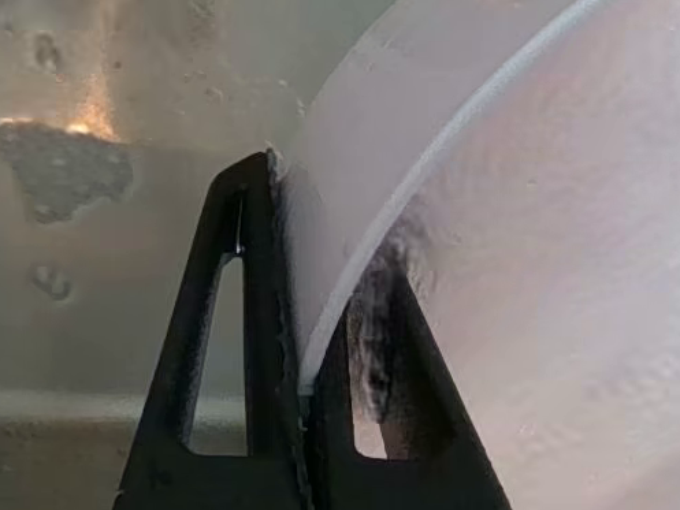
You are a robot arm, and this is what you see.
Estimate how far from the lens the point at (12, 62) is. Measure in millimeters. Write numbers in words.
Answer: two hundred ninety-one millimetres
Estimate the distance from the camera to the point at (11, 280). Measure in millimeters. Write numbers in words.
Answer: three hundred twenty-two millimetres
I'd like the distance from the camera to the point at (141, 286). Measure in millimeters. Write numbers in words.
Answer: three hundred forty-six millimetres
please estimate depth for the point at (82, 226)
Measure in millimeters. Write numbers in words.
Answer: three hundred twenty-six millimetres
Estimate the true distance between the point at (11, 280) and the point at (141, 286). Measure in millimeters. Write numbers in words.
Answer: fifty-one millimetres
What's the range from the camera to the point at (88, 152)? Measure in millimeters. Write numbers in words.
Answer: three hundred fifteen millimetres
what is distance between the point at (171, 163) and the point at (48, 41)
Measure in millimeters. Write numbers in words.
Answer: sixty-five millimetres
